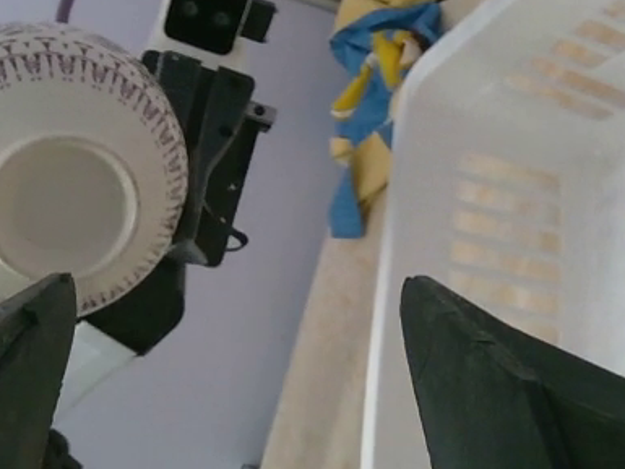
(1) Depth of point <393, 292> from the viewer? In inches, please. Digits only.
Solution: 14.8
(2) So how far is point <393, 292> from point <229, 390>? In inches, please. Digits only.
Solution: 26.6
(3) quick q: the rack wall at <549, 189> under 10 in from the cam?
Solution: no
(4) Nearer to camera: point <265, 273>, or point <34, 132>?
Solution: point <34, 132>
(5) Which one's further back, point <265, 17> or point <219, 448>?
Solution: point <219, 448>
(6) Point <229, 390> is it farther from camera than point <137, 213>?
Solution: yes
